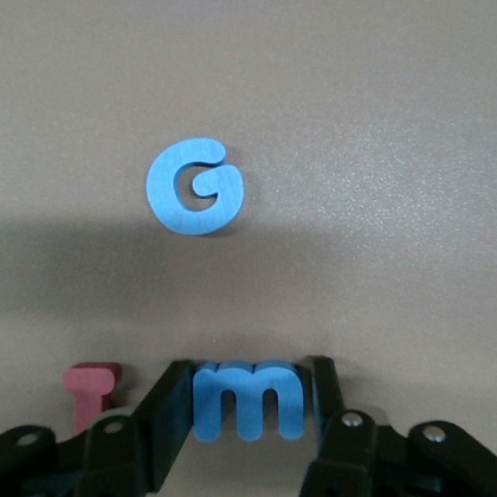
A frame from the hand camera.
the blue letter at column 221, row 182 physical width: 29 mm.
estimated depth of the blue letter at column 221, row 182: 150 mm.
